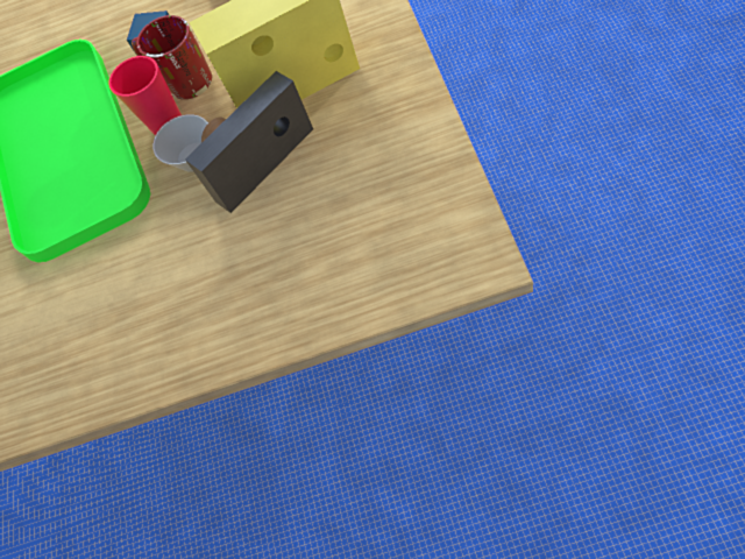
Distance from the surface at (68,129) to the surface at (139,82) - 17.2cm
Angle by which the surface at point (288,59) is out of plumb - 0 deg
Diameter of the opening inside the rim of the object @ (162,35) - 7.7cm
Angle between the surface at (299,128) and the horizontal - 90 deg
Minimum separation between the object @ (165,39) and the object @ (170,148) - 7.5cm
